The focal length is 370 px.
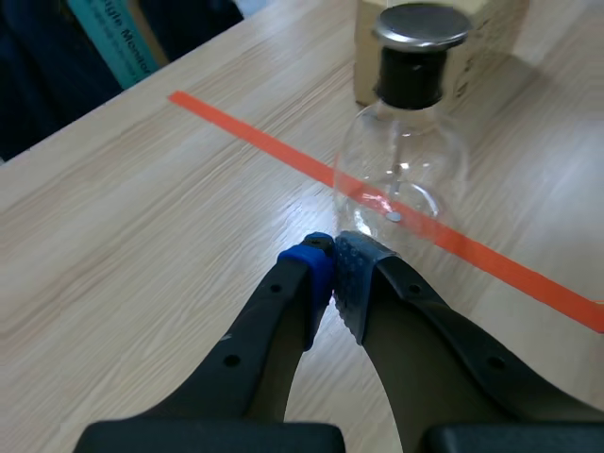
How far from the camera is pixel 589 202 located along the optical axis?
295 millimetres

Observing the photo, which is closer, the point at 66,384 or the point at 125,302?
the point at 66,384

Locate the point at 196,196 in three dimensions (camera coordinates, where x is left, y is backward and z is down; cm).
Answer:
(10.0, -34.3, -3.5)

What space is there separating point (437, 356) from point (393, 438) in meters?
0.17

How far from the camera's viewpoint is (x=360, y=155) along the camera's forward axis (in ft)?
0.78

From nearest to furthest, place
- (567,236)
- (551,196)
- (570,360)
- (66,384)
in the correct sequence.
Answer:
(570,360) < (66,384) < (567,236) < (551,196)

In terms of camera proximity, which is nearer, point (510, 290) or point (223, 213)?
point (510, 290)

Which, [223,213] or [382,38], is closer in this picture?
[382,38]

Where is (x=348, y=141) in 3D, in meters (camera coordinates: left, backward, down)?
(-0.029, -0.245, -0.062)

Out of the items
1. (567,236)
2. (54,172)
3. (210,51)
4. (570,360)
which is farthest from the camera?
(210,51)

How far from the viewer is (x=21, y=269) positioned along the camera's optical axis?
315 mm

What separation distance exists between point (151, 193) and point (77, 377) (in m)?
0.17

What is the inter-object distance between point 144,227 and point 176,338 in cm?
11.4

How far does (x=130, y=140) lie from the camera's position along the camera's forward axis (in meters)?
0.41

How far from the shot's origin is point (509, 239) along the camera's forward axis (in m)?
0.28

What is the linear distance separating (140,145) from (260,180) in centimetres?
15.2

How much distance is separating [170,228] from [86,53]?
1.016 feet

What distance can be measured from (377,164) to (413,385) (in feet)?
0.57

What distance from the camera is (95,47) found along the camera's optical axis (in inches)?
18.91

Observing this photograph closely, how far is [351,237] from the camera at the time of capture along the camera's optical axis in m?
0.12

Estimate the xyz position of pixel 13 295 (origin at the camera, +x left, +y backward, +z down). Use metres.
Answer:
(0.238, -0.300, 0.050)

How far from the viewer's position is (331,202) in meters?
0.32

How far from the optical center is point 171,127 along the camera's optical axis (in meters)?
0.41
